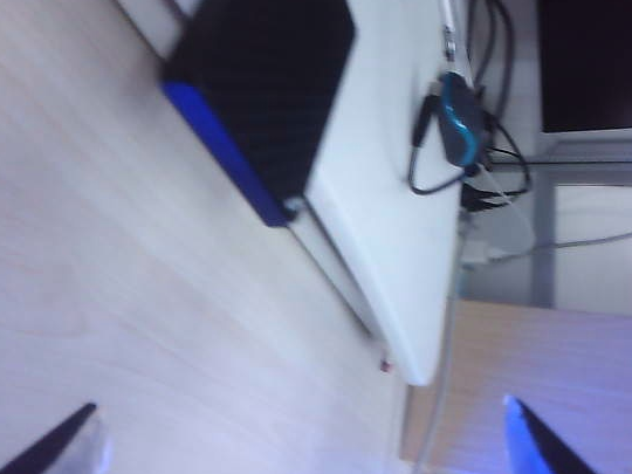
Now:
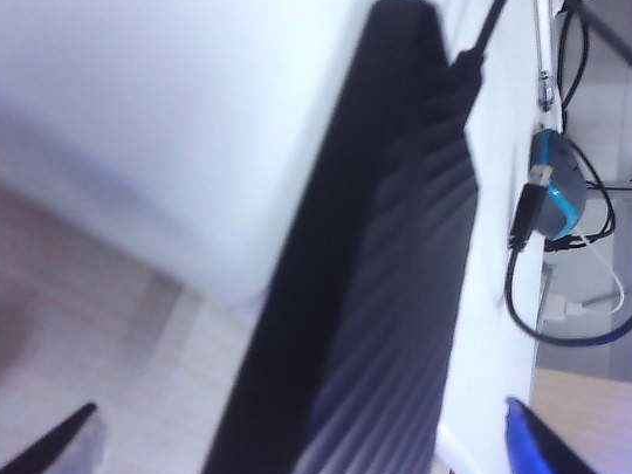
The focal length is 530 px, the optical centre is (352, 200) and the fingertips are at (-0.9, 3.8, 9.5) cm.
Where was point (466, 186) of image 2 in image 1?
[342, 10]
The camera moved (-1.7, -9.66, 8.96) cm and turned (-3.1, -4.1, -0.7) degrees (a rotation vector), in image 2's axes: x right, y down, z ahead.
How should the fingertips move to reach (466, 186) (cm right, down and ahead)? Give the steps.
Match in image 1: (342, 10)
Lens distortion: small
Without the rotation = (342, 10) rotated by (3.1, 4.1, 0.7) degrees = (383, -23)
Parallax in y = -23 - 186 = -209 px
Pixels from centre = -23 - 200 = -223 px
Depth = (focal length * move down - pixels from centre * move ahead) / parallax = (530 * (-9.66) - (-223) * 8.96) / (-209) = (-5119.8 - (-1998.08)) / (-209) = -3121.72 / (-209) = 14.9 cm
Right of the camera = (x - centre x) * depth / focal length = (466 - 352) * 14.9 / 530 = 3.2 cm
Down from the camera = (y - centre y) * depth / focal length = (186 - 200) * 14.9 / 530 = -0.4 cm
Offset = (right, down, depth) - fingertips = (3.2, -0.4, 14.9) - (-0.9, 3.8, 9.5) = (4.1, -4.2, 5.4) cm
Between the fingers? no
